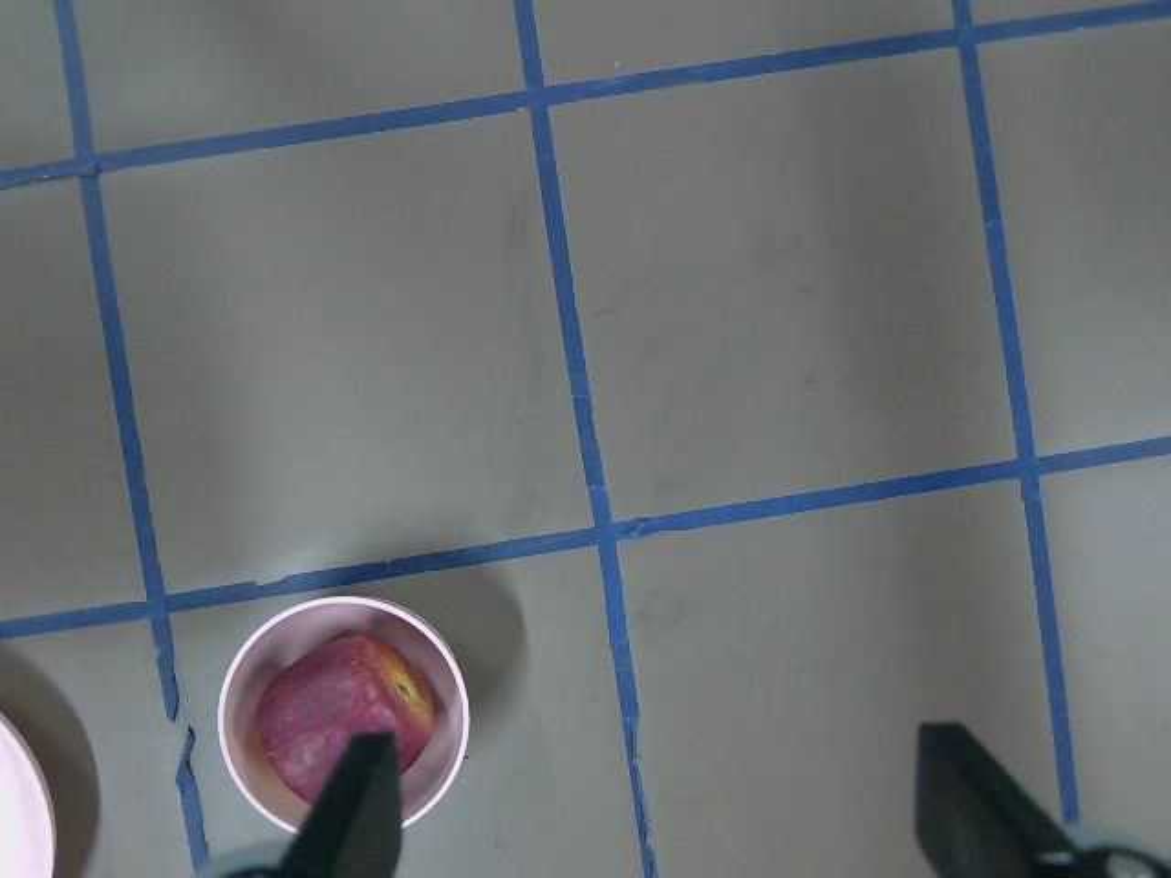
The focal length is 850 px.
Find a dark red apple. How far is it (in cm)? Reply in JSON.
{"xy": [352, 686], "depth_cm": 42.2}
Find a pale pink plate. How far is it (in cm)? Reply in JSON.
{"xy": [26, 813], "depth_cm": 44.8}
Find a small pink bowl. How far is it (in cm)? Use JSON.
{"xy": [295, 631], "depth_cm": 44.6}
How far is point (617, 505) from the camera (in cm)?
46.0
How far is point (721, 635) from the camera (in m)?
0.46
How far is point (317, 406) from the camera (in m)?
0.46
